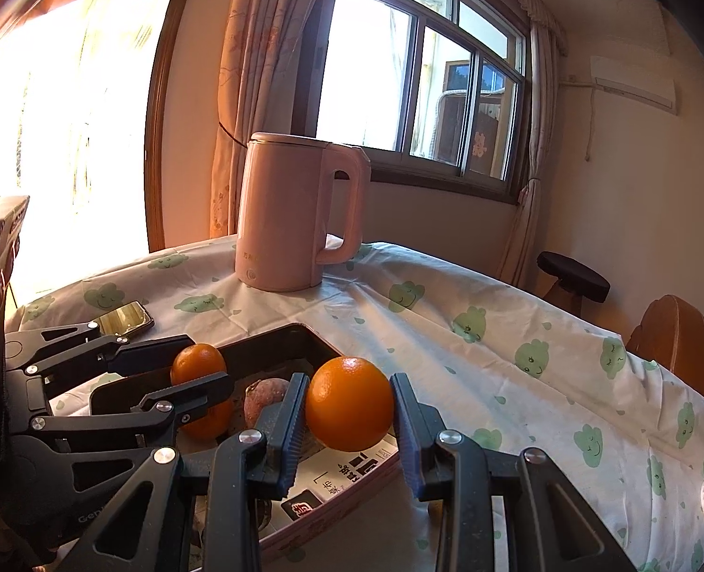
- proximity winner the spot at (133, 286) vs the spot at (237, 104): The spot at (133, 286)
- the spot at (237, 104) to the spot at (418, 511) straight line: 104.7 cm
- camera range gap the spot at (415, 551) over the spot at (127, 418): 3.8 cm
- distance the spot at (472, 400) to the spot at (133, 286): 44.4 cm
- camera range to the spot at (472, 400): 24.3 cm
- the spot at (418, 511) camera depth: 14.7 cm
- depth at the spot at (250, 189): 35.8 cm
